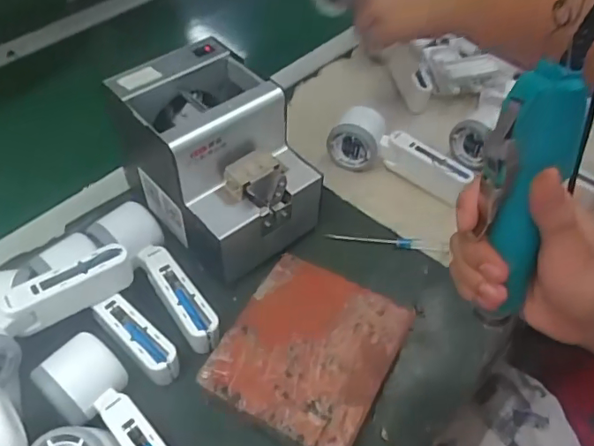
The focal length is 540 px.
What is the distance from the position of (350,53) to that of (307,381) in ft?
1.706

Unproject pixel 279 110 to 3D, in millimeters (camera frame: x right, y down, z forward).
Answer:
(-16, -104, 499)

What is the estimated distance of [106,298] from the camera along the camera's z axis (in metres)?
0.461

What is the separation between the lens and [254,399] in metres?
0.410

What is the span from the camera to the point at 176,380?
464mm

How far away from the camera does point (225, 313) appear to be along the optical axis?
0.513 meters

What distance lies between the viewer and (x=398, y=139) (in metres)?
0.607

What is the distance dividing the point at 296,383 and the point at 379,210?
0.796ft

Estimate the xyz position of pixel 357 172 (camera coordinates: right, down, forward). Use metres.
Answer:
(0.070, -0.059, 0.632)

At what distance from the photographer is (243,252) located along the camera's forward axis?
503mm

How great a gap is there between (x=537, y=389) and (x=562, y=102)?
1.500 feet

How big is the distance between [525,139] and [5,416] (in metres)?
0.378

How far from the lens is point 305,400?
16.34 inches

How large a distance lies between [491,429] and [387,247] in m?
0.228

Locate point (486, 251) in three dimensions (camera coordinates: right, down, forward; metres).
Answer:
(0.119, 0.018, 0.338)

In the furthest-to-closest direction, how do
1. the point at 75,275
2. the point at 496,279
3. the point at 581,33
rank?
the point at 75,275 > the point at 496,279 > the point at 581,33

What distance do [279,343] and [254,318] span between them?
0.102ft

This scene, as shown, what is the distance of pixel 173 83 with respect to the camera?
0.507 metres

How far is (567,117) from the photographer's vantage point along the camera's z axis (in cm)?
29.8

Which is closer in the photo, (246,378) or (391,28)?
(246,378)

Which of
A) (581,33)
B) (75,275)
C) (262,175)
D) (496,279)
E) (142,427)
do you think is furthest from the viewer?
(262,175)

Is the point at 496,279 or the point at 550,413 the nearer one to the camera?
the point at 496,279

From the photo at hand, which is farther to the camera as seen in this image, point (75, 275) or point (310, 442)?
point (75, 275)
